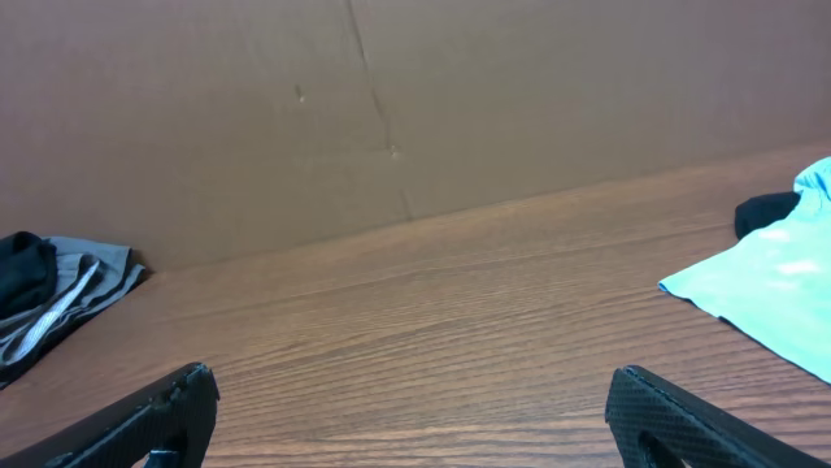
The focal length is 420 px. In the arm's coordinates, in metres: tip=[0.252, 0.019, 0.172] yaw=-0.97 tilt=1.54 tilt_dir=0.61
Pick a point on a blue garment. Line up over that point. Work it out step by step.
Blue garment: at (760, 285)
Where the gripper would land: below the picture
Error right in the picture ≈ 0.239 m
Error up in the picture ≈ 0.214 m
Picture right, in the arm's axes = (cos(yaw), sin(yaw)) = (cos(-0.97), sin(-0.97)) = (0.565, -0.825)
Picture up, in the arm's axes = (-sin(yaw), cos(yaw)) = (0.825, 0.565)
Move = error right * picture right + error up * picture up = 0.239 * (0.565, -0.825) + 0.214 * (0.825, 0.565) = (0.312, -0.076) m
New position = tip + move = (0.252, 0.019) + (0.312, -0.076) = (0.564, -0.057) m
Length of the move = sqrt(0.312^2 + (-0.076)^2) = 0.321 m
Lined up to begin with (within 0.02 m)? 0.321 >= 0.02, so no
